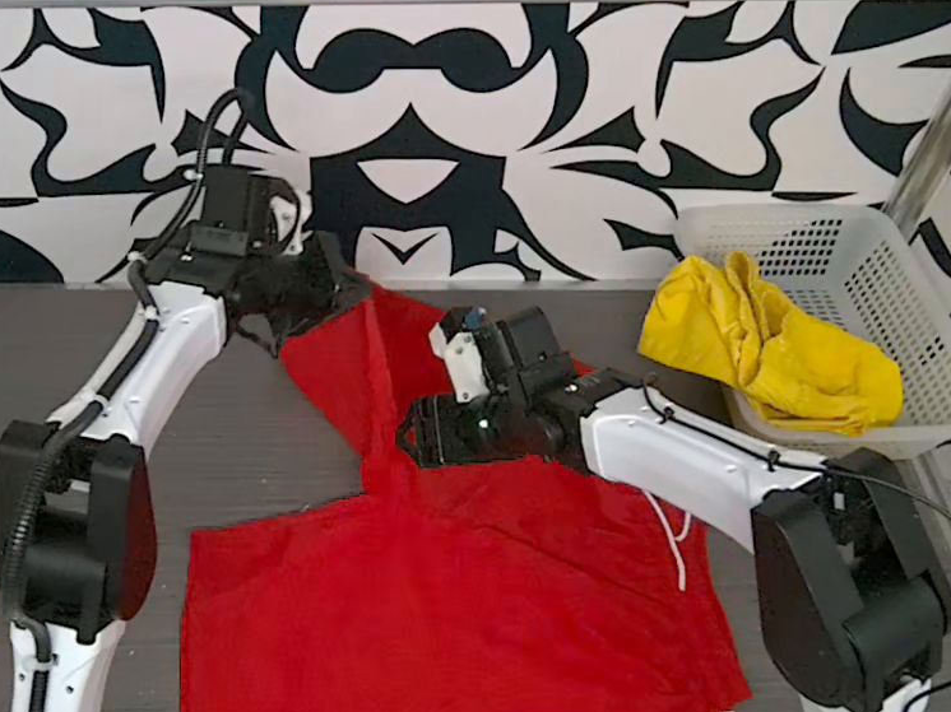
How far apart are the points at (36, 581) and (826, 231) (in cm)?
103.0
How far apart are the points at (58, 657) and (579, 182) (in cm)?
83.3
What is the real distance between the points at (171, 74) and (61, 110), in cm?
13.7
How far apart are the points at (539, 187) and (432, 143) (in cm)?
14.9
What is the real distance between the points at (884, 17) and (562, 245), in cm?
42.3
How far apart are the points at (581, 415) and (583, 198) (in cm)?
55.5
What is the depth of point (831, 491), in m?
0.581
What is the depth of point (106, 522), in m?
0.608
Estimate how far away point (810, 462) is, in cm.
58.7
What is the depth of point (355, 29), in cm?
102.6
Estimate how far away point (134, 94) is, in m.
1.073
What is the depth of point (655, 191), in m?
1.193
